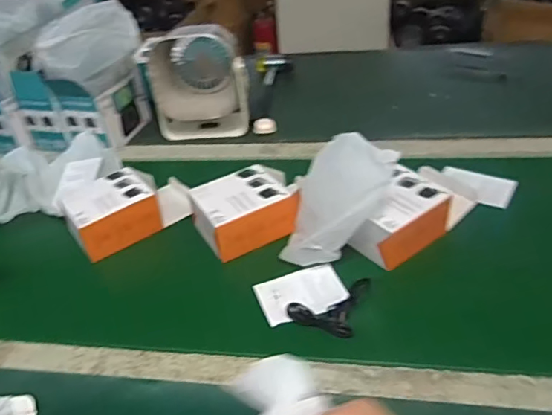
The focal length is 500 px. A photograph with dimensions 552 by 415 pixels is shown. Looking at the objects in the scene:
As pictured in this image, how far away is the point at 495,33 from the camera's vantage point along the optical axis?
1991 millimetres

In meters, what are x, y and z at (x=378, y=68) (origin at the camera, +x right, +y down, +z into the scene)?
(0.207, -0.280, 1.037)

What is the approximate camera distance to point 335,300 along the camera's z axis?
1.913 feet

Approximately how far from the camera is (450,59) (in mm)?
1072

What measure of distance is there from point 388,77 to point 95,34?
1.840 feet

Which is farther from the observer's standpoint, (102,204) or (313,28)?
(313,28)

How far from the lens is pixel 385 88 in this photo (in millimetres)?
1014

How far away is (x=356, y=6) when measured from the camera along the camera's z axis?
8.218ft

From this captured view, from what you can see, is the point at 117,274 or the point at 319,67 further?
the point at 319,67

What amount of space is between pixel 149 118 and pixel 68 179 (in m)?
0.248

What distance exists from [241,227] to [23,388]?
1.001ft

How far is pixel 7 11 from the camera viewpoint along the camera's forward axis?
2.853 ft

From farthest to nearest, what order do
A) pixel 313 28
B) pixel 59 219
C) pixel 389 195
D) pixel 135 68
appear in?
pixel 313 28 > pixel 135 68 > pixel 59 219 > pixel 389 195

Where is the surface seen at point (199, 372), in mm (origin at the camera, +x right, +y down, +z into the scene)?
(-80, 174, 519)

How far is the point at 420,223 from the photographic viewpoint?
663 mm

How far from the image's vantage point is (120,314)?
69.9cm

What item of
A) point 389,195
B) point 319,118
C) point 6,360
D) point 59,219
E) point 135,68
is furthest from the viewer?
point 319,118

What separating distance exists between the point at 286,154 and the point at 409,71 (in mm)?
363

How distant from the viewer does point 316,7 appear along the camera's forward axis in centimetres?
252.3

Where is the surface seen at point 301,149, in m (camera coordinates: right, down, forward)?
(0.042, -0.096, 0.848)

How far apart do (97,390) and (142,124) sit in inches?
23.50

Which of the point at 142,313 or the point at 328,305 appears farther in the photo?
the point at 142,313

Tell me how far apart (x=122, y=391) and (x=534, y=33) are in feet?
6.255
